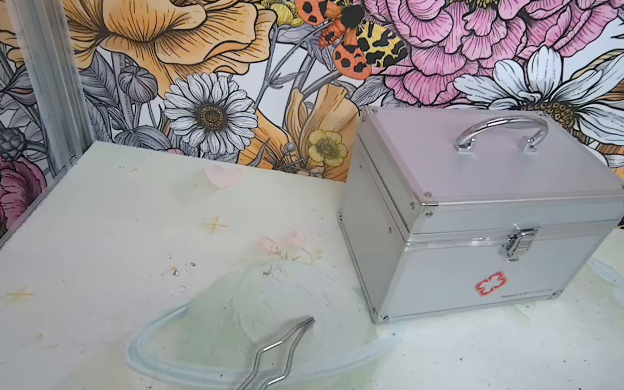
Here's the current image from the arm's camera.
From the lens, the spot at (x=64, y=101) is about 554 mm away.
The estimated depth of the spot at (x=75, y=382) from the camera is 345 mm.
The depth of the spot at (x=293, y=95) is 539 mm.
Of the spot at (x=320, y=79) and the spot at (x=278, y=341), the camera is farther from the spot at (x=320, y=79).
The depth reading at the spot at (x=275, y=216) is 523 mm.
